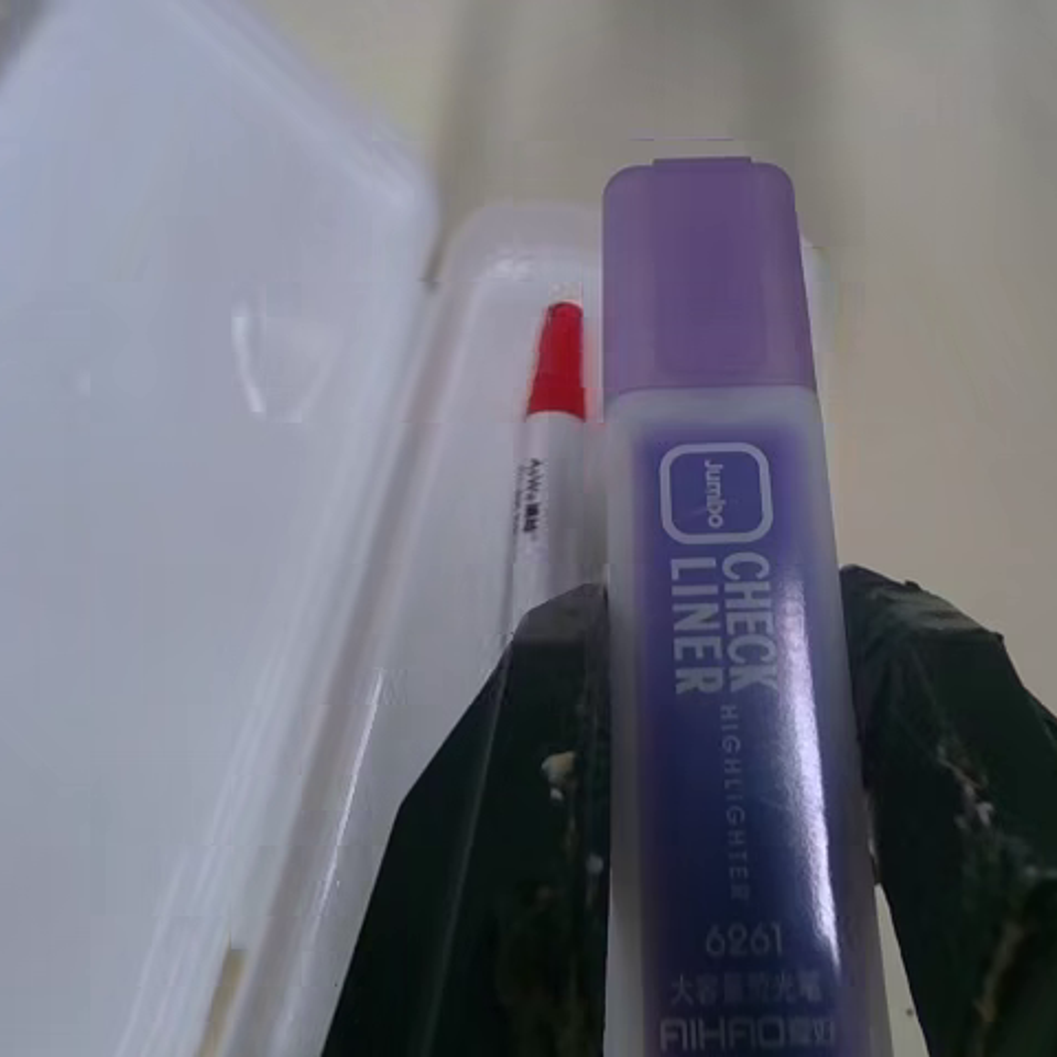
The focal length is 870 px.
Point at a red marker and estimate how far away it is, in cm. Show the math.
Pixel: (553, 456)
Endpoints: (521, 464), (583, 468)
Size in the image = sqrt((583 - 521)^2 + (468 - 464)^2) = 62 px
Actual size: about 1.3 cm
Distance = focal length * actual size / size in the image = 870 * 1.3 / 62 = 18.2 cm
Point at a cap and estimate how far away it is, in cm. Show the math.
Pixel: (705, 285)
Endpoints: (605, 281), (800, 271)
Size in the image = sqrt((800 - 605)^2 + (281 - 271)^2) = 195 px
Actual size: about 2.3 cm
Distance = focal length * actual size / size in the image = 870 * 2.3 / 195 = 10.3 cm
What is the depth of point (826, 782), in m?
0.079
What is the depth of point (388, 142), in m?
0.207
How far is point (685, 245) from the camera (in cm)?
10.1
